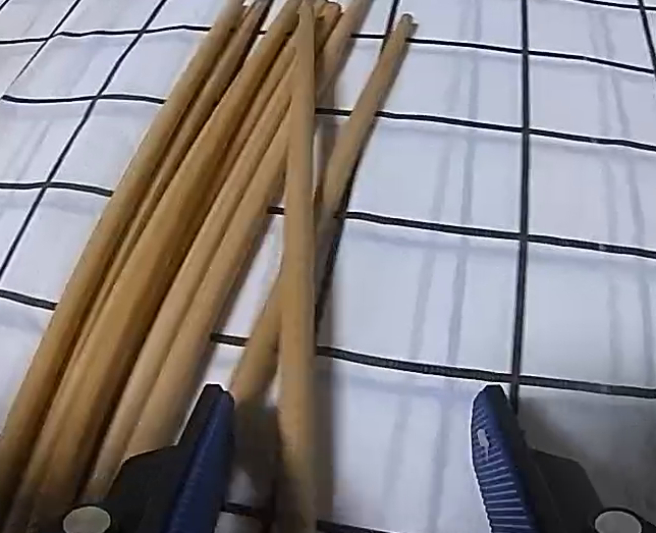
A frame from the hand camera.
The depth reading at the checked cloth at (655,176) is 16.0 centimetres.
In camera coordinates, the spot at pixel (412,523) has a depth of 11.9 centimetres.
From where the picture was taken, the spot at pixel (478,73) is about 18.9 centimetres away.
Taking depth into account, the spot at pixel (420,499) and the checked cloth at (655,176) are 11.2 centimetres apart.
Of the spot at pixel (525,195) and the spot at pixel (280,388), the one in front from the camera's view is the spot at pixel (280,388).
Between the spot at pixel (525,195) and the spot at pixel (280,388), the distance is 8.2 centimetres.
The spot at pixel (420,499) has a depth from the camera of 12.2 centimetres.
